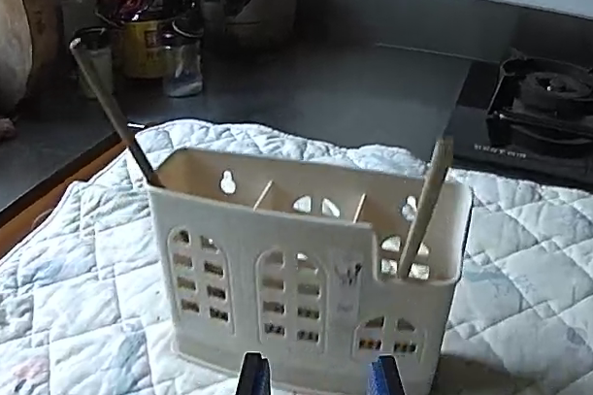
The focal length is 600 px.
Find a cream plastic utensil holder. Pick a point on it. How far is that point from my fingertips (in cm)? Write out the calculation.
Where the fingertips would meet: pixel (315, 389), depth ≈ 12.9 cm
Cream plastic utensil holder: pixel (278, 252), depth ≈ 34.3 cm
Forward = object depth − fingertip depth = 34.3 − 12.9 = 21.4 cm
Right of the fingertips ≈ -2.0 cm
Down from the fingertips ≈ -2.0 cm
Total distance = √(forward² + right² + down²) = √(21.4² + (-2.0)² + (-2.0)²) = 21.6 cm
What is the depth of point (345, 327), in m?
0.36
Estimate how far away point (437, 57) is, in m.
1.10
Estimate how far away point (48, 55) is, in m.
0.79
